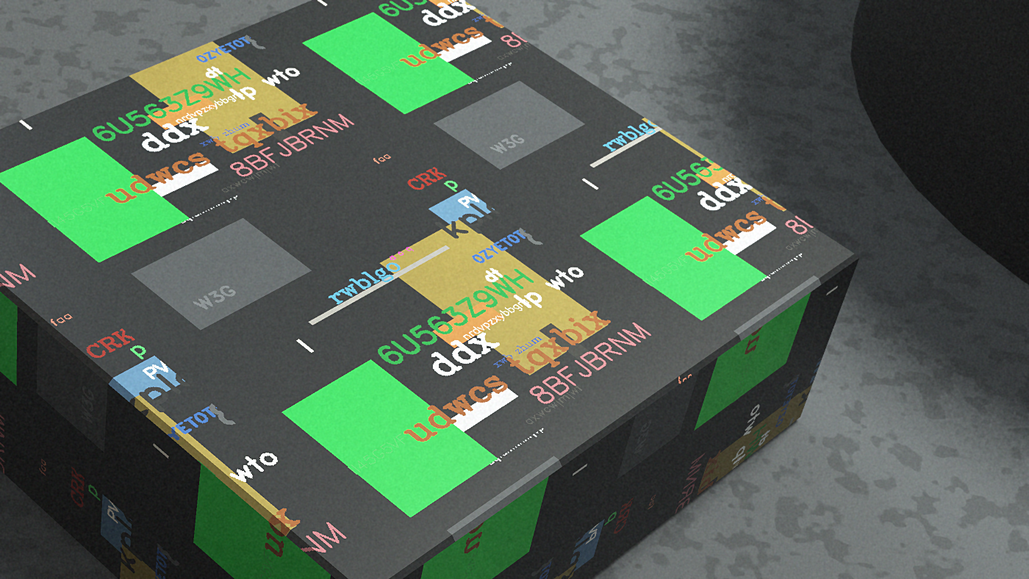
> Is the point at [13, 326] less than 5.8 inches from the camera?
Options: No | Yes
No
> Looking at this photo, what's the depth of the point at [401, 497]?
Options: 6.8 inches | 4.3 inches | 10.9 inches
10.9 inches
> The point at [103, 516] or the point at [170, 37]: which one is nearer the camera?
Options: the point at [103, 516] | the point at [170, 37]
the point at [103, 516]
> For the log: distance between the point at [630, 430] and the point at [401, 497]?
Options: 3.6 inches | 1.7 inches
1.7 inches
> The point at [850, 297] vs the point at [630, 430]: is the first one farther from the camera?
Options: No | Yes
Yes
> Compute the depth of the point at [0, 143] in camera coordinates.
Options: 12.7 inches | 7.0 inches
12.7 inches
